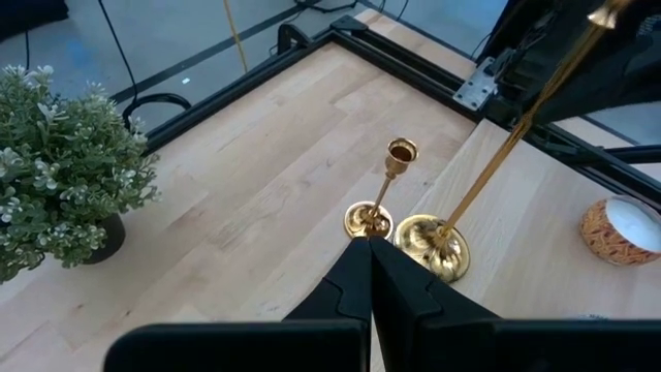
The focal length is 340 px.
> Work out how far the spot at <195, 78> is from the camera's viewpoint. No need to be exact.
The depth of the spot at <195, 78> is 75 inches.
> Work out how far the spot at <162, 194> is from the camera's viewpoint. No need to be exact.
The depth of the spot at <162, 194> is 18 inches.
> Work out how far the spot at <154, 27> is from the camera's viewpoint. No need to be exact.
The depth of the spot at <154, 27> is 83 inches.
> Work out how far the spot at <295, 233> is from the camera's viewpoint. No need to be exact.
The depth of the spot at <295, 233> is 17 inches.
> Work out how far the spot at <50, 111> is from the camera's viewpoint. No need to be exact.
The depth of the spot at <50, 111> is 10 inches.
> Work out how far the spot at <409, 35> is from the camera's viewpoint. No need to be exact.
The depth of the spot at <409, 35> is 30 inches.
